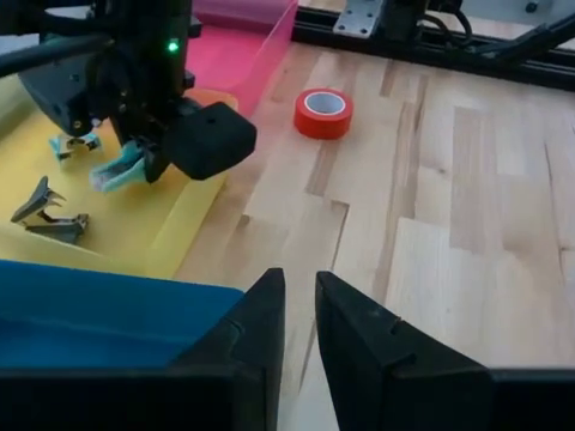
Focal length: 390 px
range to the surface at column 224, row 237: 12 inches
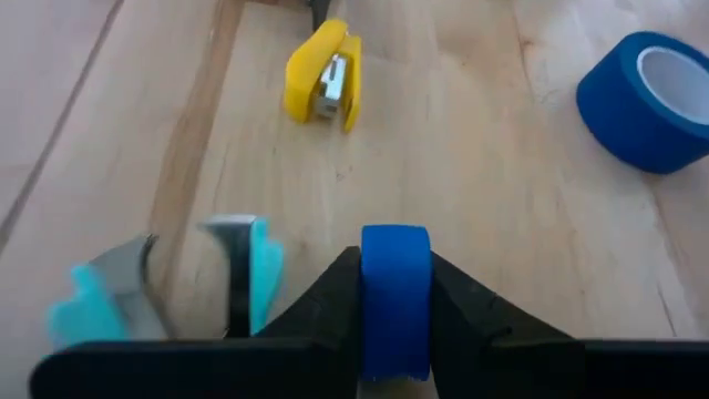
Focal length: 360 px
range to the surface at column 431, row 350: 3 inches
